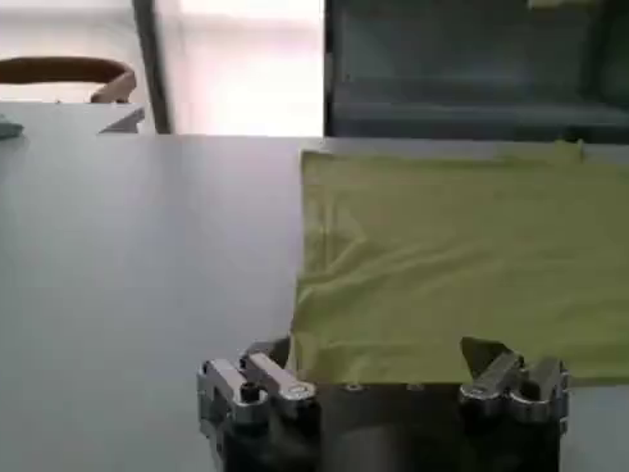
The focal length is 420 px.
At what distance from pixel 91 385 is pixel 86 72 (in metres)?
1.72

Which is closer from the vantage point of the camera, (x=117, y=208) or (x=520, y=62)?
(x=117, y=208)

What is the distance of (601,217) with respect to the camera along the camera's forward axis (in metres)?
0.42

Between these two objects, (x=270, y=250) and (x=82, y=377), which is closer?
(x=82, y=377)

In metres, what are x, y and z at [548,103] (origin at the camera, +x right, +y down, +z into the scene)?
(0.721, -0.408, 1.241)

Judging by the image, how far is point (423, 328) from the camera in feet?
0.90

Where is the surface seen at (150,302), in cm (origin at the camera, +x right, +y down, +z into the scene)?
(-11.5, 4.7, 30.8)

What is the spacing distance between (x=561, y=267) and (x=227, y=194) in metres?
0.34

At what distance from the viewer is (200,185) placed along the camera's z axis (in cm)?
49.7

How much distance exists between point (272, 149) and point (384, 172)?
6.97 inches

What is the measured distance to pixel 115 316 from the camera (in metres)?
0.29

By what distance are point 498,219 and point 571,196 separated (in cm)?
12.9

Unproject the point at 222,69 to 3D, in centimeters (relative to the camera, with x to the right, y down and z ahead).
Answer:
(-35.8, -65.1, 170.0)

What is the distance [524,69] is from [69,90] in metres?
1.72

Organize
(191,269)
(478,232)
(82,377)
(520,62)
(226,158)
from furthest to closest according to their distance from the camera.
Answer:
1. (520,62)
2. (226,158)
3. (478,232)
4. (191,269)
5. (82,377)

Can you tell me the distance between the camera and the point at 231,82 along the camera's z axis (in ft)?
5.64

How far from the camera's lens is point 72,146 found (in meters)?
0.62

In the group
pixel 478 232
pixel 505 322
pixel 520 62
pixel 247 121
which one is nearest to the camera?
pixel 505 322

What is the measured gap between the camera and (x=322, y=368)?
0.25 m

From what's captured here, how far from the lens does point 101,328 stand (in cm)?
28.5

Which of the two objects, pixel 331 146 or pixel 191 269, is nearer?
pixel 191 269

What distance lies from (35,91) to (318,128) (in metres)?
1.10

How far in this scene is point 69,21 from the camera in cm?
167.5
